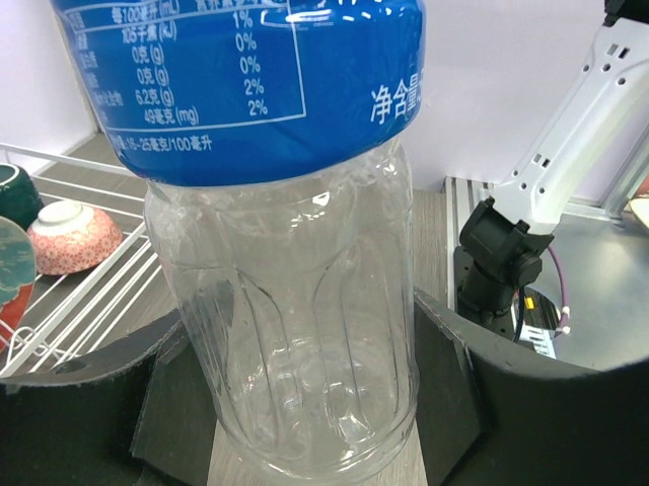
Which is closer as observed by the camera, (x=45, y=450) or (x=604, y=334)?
(x=45, y=450)

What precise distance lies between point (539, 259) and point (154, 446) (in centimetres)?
43.0

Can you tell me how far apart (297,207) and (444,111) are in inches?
26.58

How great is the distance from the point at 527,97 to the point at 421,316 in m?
0.655

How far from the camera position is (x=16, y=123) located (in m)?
0.666

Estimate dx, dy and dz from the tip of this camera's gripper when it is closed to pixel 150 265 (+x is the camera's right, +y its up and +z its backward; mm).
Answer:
(-234, -10, -389)

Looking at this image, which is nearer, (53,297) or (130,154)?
(130,154)

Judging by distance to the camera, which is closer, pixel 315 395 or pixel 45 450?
pixel 45 450

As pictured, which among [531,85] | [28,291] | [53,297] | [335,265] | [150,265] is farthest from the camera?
[531,85]

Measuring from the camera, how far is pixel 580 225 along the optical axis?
2.220ft

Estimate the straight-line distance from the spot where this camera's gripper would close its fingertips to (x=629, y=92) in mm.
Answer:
351

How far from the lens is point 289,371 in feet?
0.307

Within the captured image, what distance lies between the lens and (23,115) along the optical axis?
2.216 feet

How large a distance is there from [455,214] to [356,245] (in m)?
0.635

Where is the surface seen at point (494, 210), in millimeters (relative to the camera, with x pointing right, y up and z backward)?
(184, 38, -432)

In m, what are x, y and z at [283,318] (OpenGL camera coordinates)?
(-0.009, -0.016, -0.088)

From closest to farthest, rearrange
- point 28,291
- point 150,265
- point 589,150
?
point 589,150
point 28,291
point 150,265

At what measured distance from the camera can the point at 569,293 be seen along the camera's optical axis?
0.553 m

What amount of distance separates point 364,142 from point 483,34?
2.112 feet

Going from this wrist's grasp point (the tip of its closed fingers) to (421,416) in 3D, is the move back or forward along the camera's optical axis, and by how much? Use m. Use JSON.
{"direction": "back", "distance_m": 0.031}

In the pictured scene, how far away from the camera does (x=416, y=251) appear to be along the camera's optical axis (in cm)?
60.0

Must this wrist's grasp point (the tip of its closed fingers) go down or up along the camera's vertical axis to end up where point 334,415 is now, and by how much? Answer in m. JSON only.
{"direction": "down", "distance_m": 0.025}

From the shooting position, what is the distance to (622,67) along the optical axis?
0.330 m

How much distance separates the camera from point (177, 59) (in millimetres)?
54

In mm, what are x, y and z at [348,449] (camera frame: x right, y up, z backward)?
(6, -53, -104)

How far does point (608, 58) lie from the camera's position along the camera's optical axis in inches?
13.24

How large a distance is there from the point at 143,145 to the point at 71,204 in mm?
539
